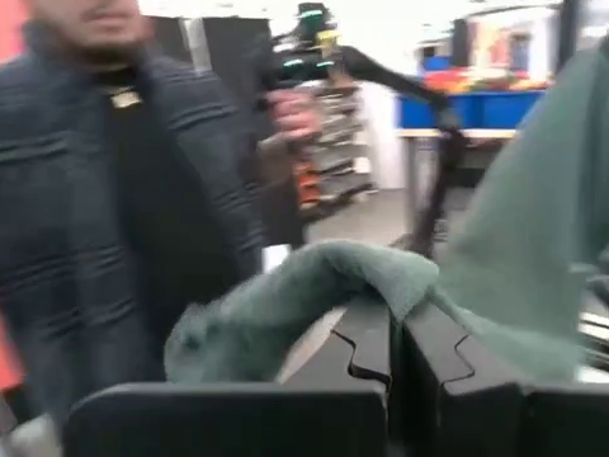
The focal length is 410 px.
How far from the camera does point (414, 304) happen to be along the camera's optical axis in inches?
3.41

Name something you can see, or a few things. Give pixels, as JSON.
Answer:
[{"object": "shirt", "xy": [445, 292]}, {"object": "person", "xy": [103, 217]}]

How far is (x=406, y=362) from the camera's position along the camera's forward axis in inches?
3.09

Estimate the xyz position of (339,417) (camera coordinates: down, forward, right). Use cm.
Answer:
(1.6, 3.4, 0.3)

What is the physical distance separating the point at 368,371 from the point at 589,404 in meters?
0.033

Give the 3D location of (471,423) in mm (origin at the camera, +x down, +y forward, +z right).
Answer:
(26, 52, 22)

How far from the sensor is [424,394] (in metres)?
0.067

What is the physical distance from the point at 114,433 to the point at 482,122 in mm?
2707

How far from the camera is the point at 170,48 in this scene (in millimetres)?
2219

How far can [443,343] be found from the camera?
69 mm

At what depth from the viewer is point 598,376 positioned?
0.655 meters

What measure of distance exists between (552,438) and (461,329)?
40 mm

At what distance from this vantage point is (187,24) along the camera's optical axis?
7.402 ft

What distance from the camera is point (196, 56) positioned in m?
2.293

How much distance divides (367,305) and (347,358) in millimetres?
24
